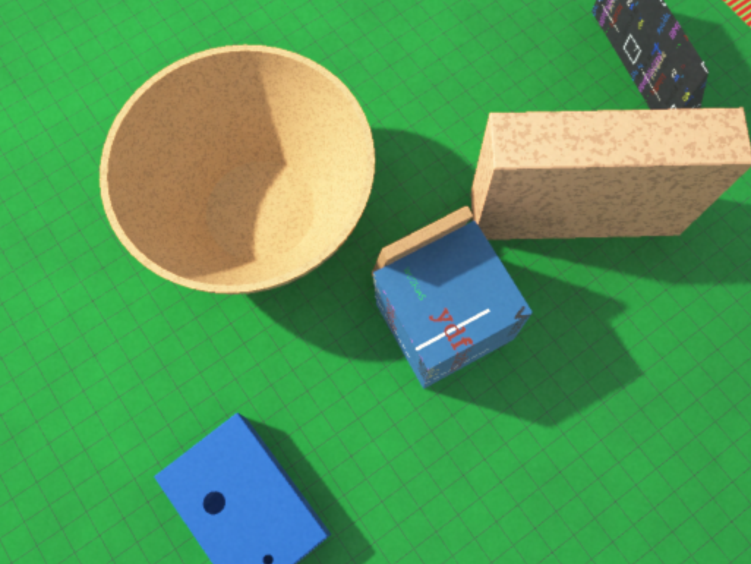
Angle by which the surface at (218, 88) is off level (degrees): 64 deg
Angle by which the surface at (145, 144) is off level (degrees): 65 deg
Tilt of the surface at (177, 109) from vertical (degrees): 26 deg
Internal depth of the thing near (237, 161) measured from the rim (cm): 6.7 cm
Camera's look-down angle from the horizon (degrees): 72 deg
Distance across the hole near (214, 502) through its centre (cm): 1.2 cm
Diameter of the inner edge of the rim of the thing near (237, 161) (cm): 14.5 cm
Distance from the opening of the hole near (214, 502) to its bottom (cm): 1.2 cm
